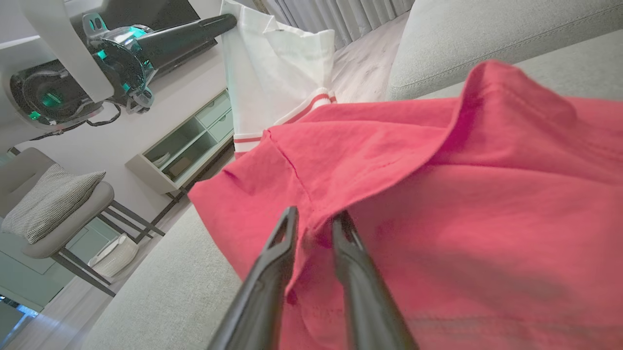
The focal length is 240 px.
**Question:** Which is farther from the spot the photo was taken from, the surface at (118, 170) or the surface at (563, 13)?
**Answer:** the surface at (118, 170)

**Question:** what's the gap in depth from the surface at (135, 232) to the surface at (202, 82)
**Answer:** 2.2 ft

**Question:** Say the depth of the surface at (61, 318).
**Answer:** 5.7 ft

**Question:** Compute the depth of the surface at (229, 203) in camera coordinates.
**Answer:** 0.5 ft

